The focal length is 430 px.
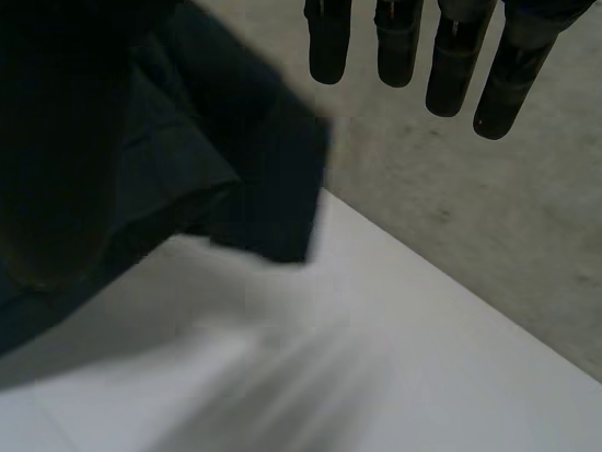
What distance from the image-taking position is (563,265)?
0.58 meters

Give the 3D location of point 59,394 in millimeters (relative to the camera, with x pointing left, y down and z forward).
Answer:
(158, 111, 282)

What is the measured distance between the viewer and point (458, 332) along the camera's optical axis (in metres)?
0.54

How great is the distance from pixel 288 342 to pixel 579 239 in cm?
42.8

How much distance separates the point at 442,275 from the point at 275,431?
39.9 centimetres

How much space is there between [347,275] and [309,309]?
3.92 inches

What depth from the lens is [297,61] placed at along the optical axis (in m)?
0.72

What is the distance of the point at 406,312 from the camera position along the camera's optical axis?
0.52m

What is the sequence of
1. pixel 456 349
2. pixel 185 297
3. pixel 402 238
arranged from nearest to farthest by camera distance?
pixel 185 297, pixel 456 349, pixel 402 238

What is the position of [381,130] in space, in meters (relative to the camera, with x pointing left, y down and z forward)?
(-0.125, -0.147, 0.668)

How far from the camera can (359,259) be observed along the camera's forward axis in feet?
1.87

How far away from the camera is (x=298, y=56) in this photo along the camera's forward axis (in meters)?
0.71

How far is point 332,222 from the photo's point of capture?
0.62 m

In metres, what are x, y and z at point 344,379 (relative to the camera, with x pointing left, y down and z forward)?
(-0.039, 0.139, 0.388)

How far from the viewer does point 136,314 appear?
1.156 ft

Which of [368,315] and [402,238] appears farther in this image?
[402,238]

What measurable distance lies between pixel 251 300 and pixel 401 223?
0.34 m

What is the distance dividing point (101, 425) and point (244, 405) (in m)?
0.10

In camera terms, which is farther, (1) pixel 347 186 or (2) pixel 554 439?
(1) pixel 347 186

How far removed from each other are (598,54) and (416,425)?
0.48 m

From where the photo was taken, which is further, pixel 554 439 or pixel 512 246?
pixel 512 246

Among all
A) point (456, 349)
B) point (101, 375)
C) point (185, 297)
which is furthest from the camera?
point (456, 349)

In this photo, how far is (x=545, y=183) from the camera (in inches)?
22.41
